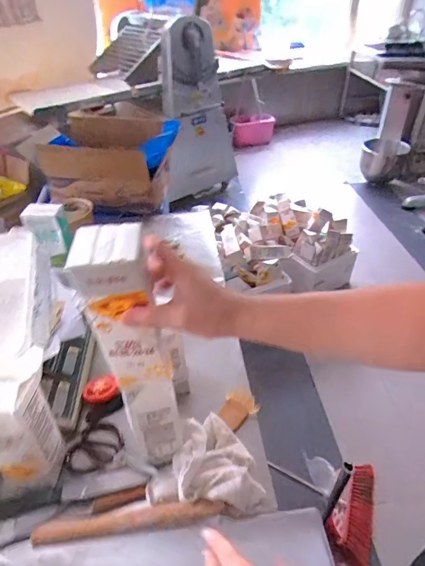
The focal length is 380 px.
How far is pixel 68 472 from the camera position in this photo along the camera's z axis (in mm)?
656

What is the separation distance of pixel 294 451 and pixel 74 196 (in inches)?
48.33

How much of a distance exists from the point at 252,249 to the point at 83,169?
94.7cm

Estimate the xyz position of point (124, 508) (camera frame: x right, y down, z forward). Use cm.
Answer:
(-14.0, 35.8, 59.8)

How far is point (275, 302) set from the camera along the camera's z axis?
0.43m

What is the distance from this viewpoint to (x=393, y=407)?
52.76 inches

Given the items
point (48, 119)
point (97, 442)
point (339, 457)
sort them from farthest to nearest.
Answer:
point (48, 119) → point (339, 457) → point (97, 442)

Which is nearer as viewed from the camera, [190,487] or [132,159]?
[190,487]

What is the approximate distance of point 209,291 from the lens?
434mm

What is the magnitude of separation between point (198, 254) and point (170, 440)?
70.8 centimetres

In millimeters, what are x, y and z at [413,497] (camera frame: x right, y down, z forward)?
(708, 755, 1327)

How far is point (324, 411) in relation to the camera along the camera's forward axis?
137.8 centimetres

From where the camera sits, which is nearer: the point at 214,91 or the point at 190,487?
the point at 190,487

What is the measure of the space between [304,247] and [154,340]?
1724 millimetres

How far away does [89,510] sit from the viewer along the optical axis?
60.1cm

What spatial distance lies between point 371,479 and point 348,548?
0.804ft

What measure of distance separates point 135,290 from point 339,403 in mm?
1200

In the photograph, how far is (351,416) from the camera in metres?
1.37

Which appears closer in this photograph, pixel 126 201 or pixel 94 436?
pixel 94 436

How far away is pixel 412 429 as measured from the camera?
4.346 feet

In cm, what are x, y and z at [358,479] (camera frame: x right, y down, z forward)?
(51.5, 69.4, 132.9)

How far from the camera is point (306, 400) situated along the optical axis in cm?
137.5

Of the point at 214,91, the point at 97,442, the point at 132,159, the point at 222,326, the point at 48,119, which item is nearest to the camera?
the point at 222,326
